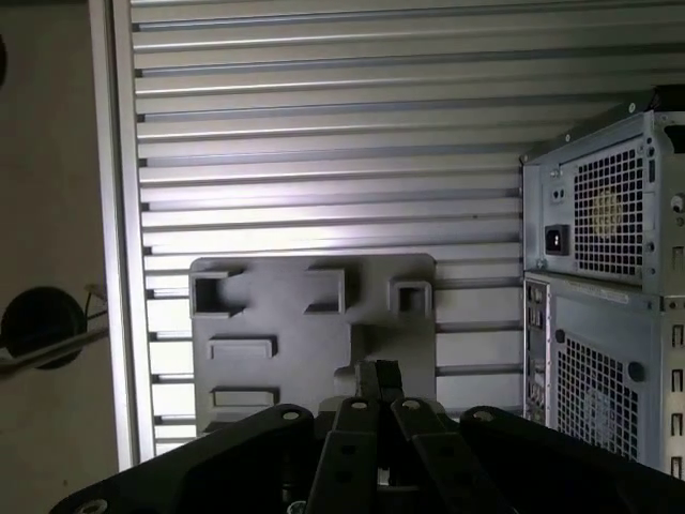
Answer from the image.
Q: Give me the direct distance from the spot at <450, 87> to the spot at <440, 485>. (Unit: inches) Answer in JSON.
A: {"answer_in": 13.8}
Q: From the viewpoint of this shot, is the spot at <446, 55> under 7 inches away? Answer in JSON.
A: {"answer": false}
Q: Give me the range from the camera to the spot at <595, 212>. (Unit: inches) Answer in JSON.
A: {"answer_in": 11.0}
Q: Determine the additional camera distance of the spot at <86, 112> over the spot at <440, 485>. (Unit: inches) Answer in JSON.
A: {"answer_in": 41.7}
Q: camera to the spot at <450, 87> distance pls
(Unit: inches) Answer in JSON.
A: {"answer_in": 14.3}
